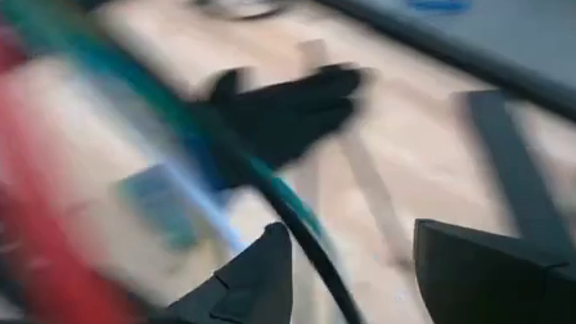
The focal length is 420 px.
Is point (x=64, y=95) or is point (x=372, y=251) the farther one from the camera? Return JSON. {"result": "point (x=64, y=95)"}
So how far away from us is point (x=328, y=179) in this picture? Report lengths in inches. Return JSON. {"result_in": 13.8}
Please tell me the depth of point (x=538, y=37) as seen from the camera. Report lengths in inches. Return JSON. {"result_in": 67.9}
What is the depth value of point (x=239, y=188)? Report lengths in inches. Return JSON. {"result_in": 13.6}
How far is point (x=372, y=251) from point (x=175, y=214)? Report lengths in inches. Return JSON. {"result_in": 6.0}
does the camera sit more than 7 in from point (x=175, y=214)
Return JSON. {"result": true}
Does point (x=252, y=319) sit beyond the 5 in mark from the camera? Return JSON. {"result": false}
